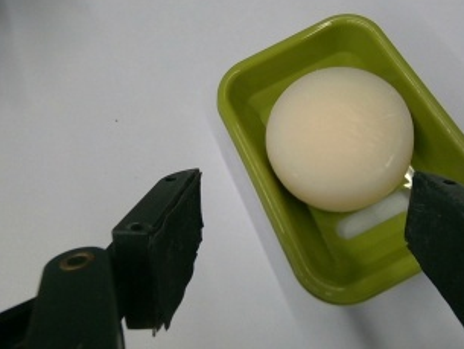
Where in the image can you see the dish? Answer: (247, 127)
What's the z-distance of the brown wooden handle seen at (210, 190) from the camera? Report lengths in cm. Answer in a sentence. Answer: I can't spot any brown wooden handle.
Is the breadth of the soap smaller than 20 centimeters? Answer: Yes
